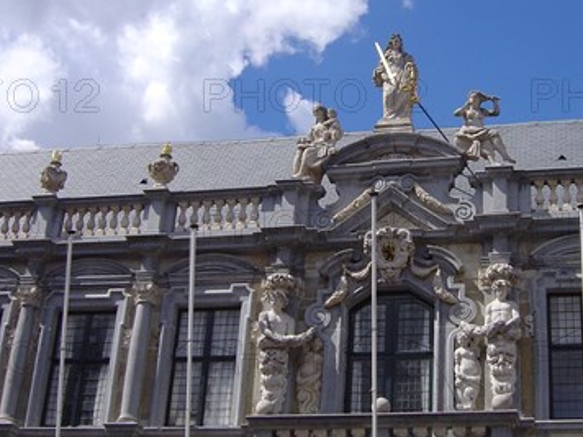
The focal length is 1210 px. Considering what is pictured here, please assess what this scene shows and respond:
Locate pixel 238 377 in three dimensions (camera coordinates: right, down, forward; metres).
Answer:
(-0.86, 2.57, 19.78)

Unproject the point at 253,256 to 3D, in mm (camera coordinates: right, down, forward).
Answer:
(-649, 638, 20666)

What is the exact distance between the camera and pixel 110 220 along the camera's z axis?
861 inches

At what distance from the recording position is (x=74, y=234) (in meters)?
21.7

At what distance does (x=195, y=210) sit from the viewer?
2142 centimetres

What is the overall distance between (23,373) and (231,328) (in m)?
3.61

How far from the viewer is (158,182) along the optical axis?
2180 cm

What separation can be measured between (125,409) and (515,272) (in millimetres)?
6633

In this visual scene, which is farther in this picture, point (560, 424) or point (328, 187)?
point (328, 187)

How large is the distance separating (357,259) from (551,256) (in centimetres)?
320

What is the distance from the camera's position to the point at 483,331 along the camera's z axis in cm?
1859

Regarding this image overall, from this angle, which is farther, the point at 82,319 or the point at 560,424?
the point at 82,319

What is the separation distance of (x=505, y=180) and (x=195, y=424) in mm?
6415

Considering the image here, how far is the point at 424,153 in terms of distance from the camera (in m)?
20.6

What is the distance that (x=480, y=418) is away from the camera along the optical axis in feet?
57.6

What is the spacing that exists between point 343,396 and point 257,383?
1.41 metres

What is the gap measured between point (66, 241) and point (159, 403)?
3572 mm

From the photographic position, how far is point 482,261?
1951cm

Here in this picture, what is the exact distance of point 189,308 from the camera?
20.0m

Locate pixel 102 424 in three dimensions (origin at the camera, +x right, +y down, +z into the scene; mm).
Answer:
(-3057, 3341, 19984)
